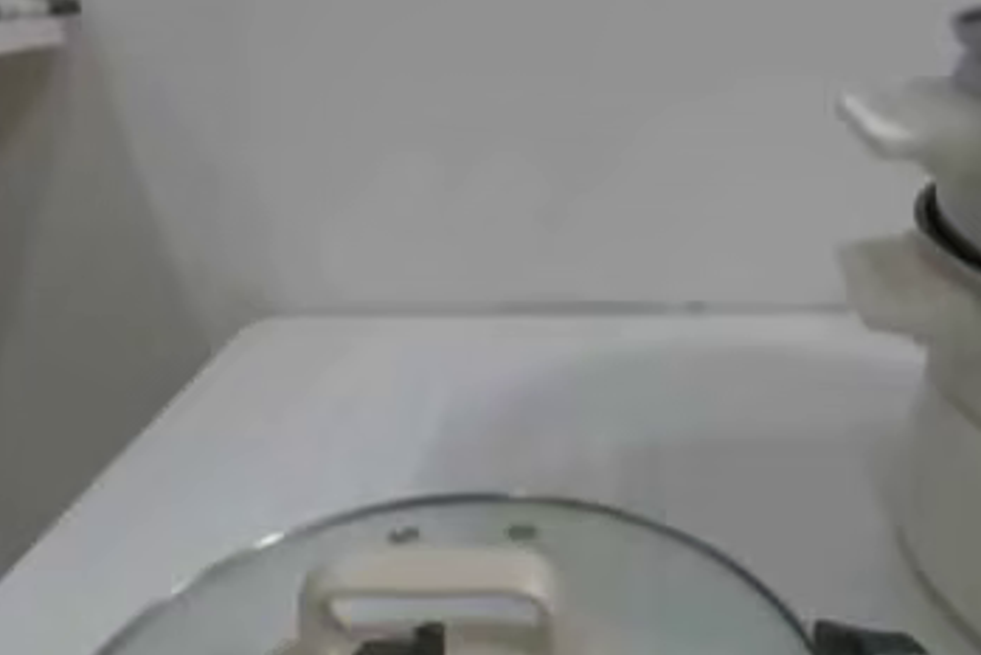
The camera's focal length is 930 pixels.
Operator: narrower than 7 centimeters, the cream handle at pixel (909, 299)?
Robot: Yes.
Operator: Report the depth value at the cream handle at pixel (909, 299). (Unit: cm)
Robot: 32.5 centimeters.
